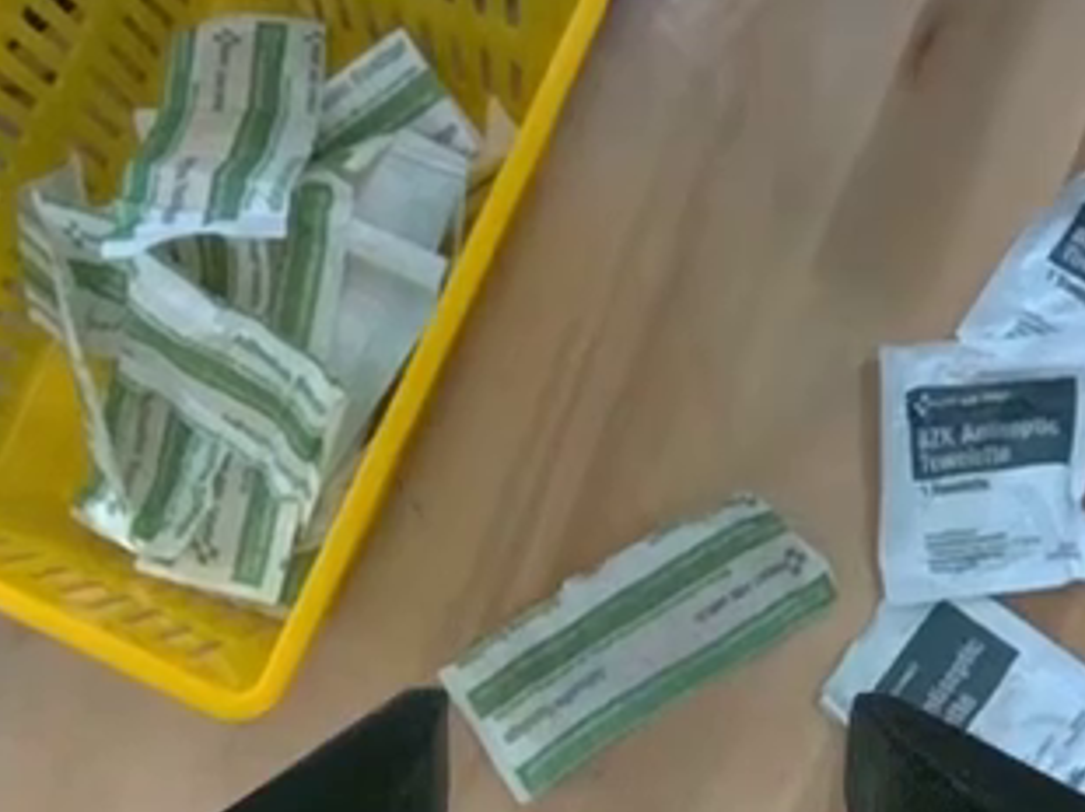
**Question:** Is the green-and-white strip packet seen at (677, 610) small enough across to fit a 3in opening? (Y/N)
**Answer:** Y

